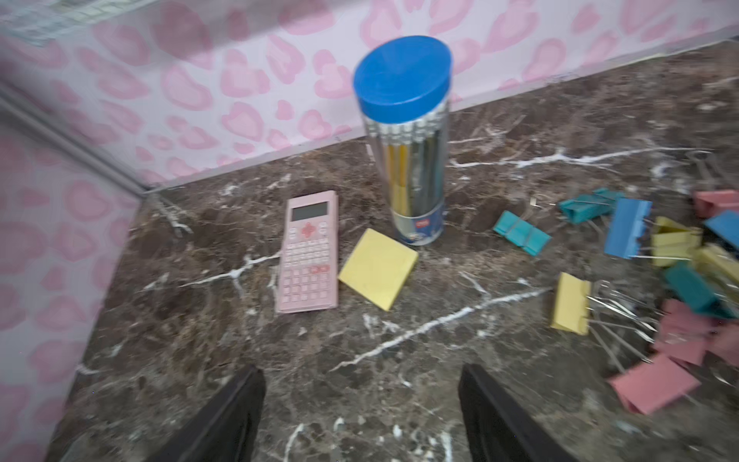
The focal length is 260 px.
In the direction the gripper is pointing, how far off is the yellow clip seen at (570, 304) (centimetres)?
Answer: 13.1
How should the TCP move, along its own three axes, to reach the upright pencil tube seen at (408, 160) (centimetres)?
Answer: right: 3.7, up: 4.2, forward: 14.2
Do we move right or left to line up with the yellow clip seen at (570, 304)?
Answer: right
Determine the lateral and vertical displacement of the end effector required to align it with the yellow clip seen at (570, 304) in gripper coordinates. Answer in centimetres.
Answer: right: 20.4, down: 8.6
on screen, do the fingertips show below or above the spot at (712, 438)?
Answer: above
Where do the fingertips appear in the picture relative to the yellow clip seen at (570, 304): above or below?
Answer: below
